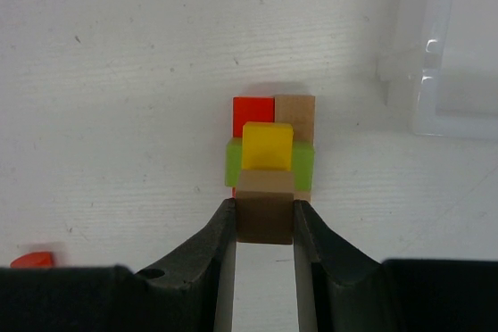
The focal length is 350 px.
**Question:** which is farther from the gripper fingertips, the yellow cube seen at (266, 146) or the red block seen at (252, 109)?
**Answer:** The red block.

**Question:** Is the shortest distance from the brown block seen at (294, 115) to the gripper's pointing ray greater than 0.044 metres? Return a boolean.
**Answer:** False

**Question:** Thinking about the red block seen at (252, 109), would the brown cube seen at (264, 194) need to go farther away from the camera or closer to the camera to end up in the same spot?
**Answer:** Farther.

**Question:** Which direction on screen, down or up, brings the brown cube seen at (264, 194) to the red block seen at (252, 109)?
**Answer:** Up.

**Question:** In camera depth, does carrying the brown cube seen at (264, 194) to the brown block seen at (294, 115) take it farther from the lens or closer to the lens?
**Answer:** Farther.

